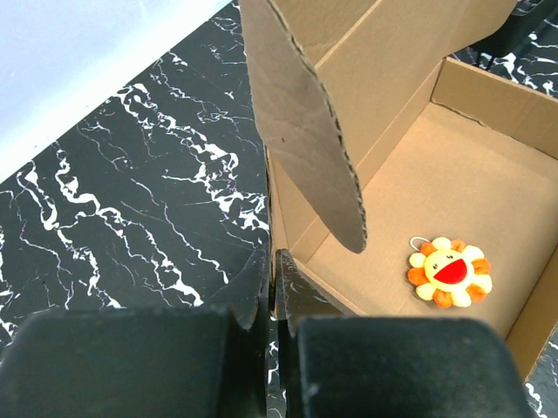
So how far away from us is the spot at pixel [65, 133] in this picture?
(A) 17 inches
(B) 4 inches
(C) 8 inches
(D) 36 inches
A
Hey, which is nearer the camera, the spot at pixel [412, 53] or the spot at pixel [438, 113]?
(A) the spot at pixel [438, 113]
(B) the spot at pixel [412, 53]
B
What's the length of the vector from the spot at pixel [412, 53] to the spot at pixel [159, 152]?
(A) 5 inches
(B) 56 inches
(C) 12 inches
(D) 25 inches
C
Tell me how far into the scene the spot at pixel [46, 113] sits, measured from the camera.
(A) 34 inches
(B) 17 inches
B
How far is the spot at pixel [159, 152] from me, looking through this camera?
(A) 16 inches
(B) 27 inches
A
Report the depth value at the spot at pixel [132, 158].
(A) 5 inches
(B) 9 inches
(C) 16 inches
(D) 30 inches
C
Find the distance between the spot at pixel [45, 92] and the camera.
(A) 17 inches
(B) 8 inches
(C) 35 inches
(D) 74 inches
A
